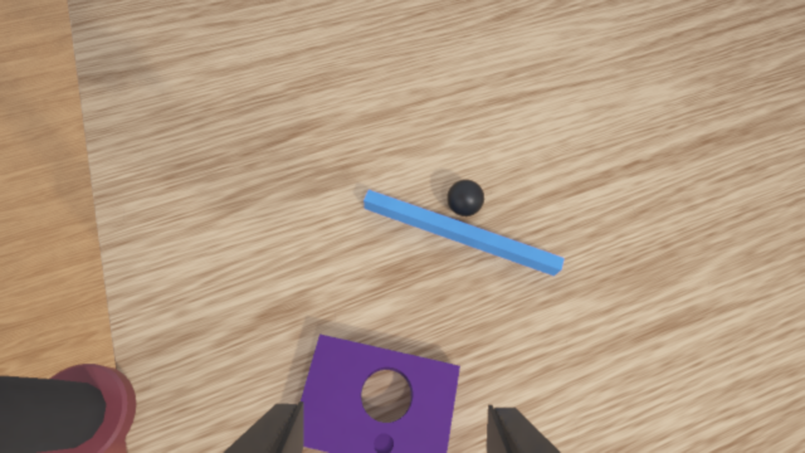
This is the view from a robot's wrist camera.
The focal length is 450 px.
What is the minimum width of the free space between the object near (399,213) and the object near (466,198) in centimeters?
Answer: 1 centimetre
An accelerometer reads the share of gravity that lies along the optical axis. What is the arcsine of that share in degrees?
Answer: 66 deg
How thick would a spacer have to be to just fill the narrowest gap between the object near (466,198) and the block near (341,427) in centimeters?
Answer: 16 centimetres
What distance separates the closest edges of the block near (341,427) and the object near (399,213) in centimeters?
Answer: 13 centimetres
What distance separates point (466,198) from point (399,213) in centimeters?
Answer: 8 centimetres
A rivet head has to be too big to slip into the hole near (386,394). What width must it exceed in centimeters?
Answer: 5 centimetres
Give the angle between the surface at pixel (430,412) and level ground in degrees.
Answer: 0 deg
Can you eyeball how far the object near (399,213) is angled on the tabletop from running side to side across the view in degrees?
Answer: 20 deg
